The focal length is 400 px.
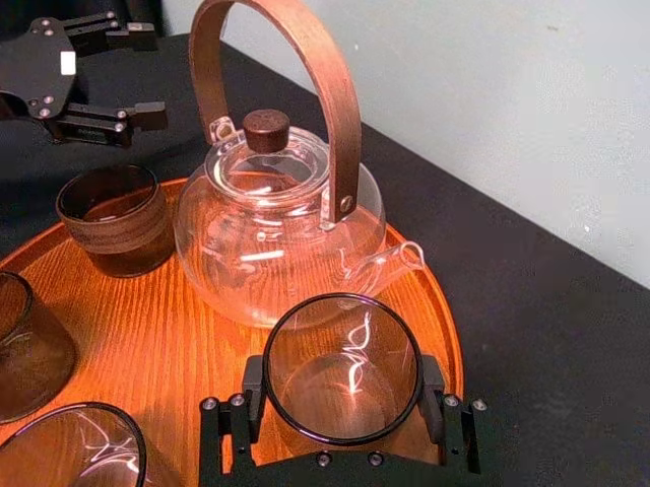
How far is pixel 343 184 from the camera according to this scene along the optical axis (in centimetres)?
20.2

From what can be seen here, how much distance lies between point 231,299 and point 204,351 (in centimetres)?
4.3

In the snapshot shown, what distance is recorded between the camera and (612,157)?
10.84 inches

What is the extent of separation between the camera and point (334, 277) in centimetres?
23.5

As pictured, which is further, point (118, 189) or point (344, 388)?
point (118, 189)

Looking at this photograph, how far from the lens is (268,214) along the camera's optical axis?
0.739 ft

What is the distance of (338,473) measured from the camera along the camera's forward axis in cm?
11.8

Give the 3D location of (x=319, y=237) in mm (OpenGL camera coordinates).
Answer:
(-4, 7, -227)

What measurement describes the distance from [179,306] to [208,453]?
0.163 meters

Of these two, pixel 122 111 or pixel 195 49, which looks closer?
pixel 195 49

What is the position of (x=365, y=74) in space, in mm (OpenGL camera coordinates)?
(42, 193, -438)

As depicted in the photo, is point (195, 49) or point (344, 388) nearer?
point (344, 388)

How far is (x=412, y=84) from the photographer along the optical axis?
1.277ft

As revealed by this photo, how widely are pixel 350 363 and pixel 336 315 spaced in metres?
0.031

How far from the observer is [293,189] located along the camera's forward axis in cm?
22.8

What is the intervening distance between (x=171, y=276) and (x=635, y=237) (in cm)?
34.5

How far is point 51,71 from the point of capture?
25.9cm
